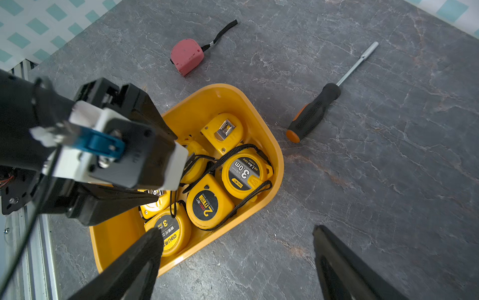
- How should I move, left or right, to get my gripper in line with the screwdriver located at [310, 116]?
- For the screwdriver located at [310, 116], it's right.
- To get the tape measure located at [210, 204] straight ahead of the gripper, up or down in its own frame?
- Go down.
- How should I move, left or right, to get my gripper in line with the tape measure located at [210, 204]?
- For the tape measure located at [210, 204], it's left.
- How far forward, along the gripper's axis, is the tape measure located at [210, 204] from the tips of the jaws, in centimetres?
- It's 10.1 cm.
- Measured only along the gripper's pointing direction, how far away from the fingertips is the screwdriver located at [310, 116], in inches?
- Estimated 6.1 in.
